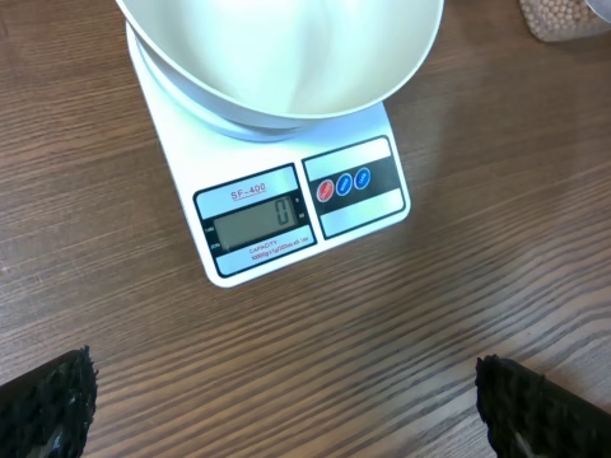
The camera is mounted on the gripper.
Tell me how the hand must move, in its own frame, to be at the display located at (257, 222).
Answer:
2.4cm to the left, 3.7cm down, 16.3cm forward.
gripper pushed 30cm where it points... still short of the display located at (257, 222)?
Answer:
No.
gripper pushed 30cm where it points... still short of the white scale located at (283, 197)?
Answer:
No.
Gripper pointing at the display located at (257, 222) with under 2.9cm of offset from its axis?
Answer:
No.
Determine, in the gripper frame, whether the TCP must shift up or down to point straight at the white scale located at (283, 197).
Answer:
Down.
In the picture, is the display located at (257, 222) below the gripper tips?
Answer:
No.
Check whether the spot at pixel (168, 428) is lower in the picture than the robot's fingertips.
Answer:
Yes.
